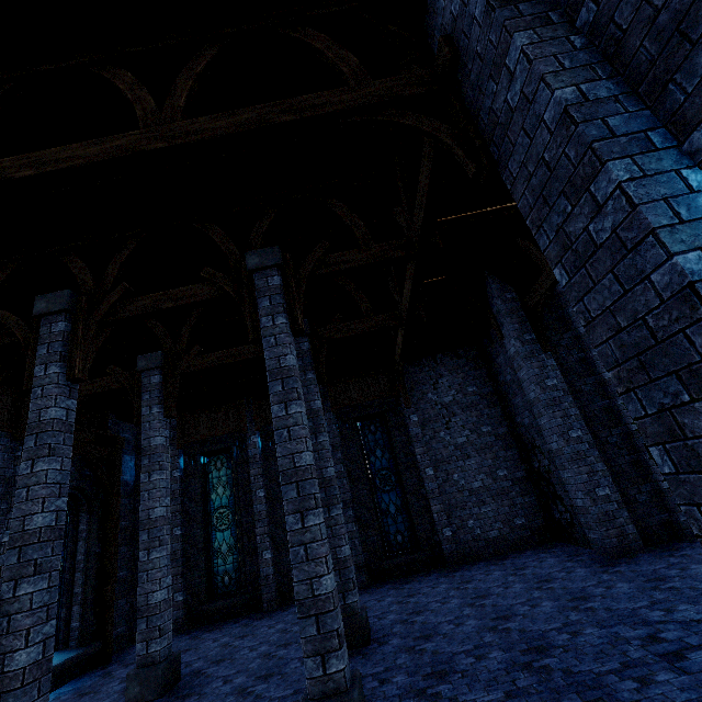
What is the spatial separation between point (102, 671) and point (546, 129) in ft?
46.7

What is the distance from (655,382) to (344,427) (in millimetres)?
11639

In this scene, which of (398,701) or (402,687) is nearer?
(398,701)

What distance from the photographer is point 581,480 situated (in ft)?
29.6

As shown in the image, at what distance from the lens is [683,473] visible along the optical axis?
2.25 metres

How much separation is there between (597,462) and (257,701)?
908cm

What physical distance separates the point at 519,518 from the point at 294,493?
32.3 feet

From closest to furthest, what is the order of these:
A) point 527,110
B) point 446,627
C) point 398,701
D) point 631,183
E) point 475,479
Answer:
point 631,183 → point 527,110 → point 398,701 → point 446,627 → point 475,479

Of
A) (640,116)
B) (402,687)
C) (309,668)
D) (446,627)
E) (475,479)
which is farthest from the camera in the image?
(475,479)

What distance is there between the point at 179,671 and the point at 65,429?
18.3 feet

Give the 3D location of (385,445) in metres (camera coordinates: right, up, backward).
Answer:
(1.31, -3.59, -13.27)

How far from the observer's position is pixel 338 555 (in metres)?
7.38

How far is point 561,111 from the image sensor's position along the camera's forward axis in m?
2.59

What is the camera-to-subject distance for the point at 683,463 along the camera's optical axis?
88.0 inches

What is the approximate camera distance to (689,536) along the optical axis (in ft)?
27.6

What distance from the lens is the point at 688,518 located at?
7.53 ft

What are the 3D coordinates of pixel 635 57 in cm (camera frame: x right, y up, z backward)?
(200, 206, -246)

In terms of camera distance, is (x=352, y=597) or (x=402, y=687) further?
(x=352, y=597)

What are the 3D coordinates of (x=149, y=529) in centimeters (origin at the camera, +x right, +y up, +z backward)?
(-446, -395, -779)

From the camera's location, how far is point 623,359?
8.30 ft

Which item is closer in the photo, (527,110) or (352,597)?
(527,110)

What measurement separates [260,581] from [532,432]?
10.2 metres

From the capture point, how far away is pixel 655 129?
2.38 meters
